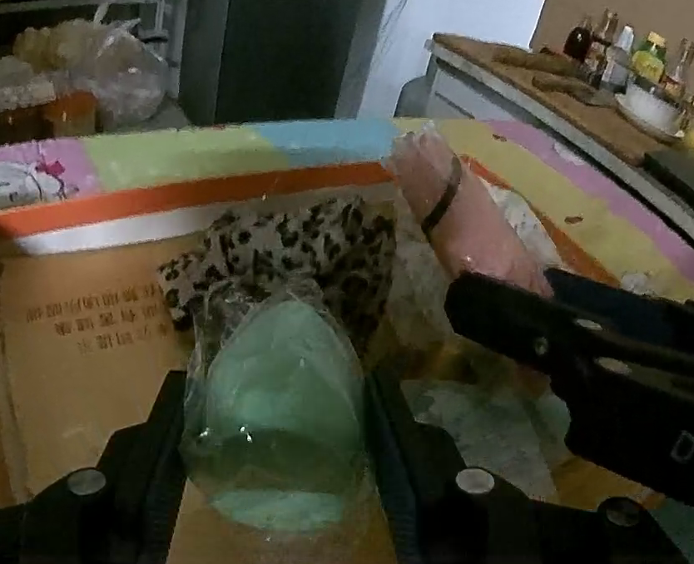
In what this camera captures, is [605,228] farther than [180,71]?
No

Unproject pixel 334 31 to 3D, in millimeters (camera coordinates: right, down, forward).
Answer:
(-29, -1009, 1891)

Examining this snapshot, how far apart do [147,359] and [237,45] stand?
5.765 ft

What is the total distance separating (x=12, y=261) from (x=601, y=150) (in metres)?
0.922

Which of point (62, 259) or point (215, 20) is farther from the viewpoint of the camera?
point (215, 20)

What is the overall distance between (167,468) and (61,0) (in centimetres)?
180.1

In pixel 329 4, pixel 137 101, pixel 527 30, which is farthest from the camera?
pixel 329 4

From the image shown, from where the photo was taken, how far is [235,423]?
0.318 ft

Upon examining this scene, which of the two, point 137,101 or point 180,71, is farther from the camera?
point 180,71

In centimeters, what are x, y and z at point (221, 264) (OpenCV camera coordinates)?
(-4.8, -0.7, 19.3)

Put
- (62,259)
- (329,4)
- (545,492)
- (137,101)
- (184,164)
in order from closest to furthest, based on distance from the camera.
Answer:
(545,492) → (62,259) → (184,164) → (137,101) → (329,4)

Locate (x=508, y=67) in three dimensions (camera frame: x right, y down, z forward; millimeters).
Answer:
(369, -465, 1024)

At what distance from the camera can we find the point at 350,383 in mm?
114

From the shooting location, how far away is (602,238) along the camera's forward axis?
36.7 cm

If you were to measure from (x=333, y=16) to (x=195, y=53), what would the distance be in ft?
1.869

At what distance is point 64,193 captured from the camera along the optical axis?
25.3cm

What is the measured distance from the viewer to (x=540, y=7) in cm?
139.6

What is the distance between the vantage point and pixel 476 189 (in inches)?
6.14

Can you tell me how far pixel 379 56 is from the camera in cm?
206.0

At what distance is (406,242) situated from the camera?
0.679 ft

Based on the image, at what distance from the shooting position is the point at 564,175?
0.446 meters

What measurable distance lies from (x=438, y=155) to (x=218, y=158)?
207mm

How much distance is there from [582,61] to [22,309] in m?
1.518
